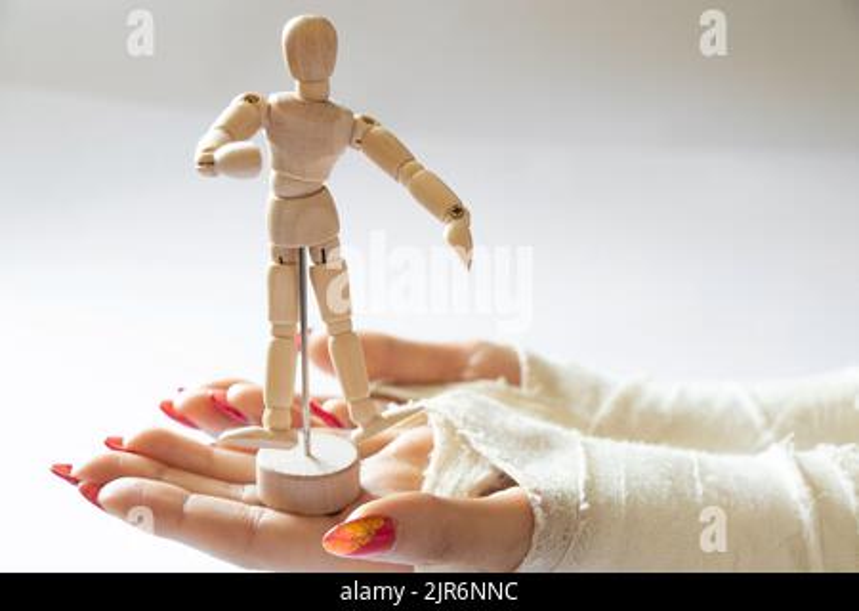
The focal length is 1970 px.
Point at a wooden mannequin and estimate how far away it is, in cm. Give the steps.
Position in the image: (312, 230)
Edge pixels: (312, 16), (312, 512)
Apparent span = 512 - 16 = 496 px
Actual span: about 16.3 cm
Depth = focal length * actual span / apparent span = 1970 * 16.3 / 496 = 64.7 cm
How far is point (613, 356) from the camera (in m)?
0.903
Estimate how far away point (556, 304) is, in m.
0.951
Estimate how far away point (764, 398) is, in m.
0.780
